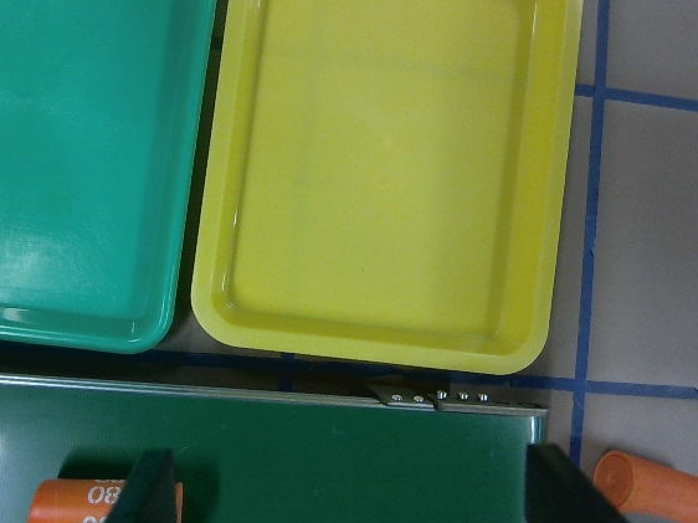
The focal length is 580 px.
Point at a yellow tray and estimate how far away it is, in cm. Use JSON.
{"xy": [390, 148], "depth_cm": 44.6}
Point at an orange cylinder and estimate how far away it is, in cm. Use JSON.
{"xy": [641, 486], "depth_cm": 42.7}
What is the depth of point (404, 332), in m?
0.44
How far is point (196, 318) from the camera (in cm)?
42.8
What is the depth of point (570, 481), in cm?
12.3
